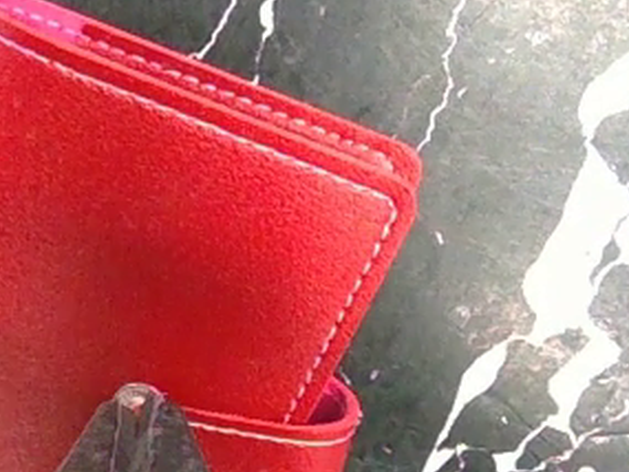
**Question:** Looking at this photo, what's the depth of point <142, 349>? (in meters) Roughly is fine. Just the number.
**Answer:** 0.15

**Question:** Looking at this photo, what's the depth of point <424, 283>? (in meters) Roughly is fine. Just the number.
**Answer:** 0.16

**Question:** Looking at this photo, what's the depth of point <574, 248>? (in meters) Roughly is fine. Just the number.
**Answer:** 0.16

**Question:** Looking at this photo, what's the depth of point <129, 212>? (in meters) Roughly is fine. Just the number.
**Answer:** 0.14

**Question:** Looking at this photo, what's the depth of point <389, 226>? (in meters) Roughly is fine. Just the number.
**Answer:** 0.14

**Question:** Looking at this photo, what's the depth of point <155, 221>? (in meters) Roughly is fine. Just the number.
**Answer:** 0.14

